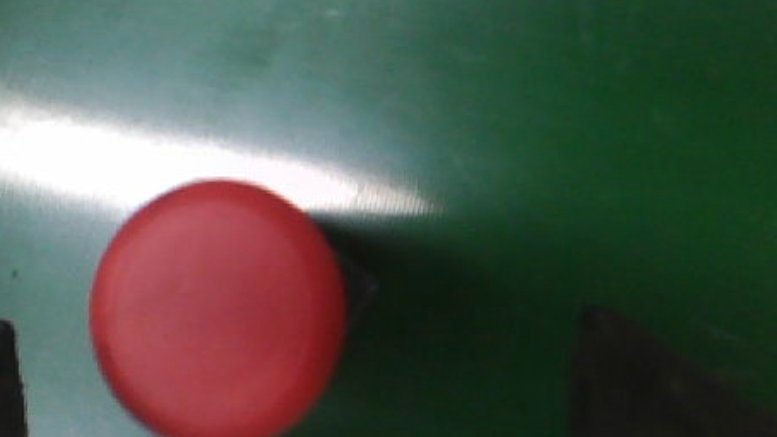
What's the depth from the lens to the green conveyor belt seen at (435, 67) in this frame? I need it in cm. 19.8 cm.
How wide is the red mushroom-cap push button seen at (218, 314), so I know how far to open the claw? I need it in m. 0.038 m.
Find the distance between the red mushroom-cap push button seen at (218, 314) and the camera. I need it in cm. 11.9 cm.
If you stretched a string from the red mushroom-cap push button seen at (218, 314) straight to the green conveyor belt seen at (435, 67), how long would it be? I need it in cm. 10.0 cm.
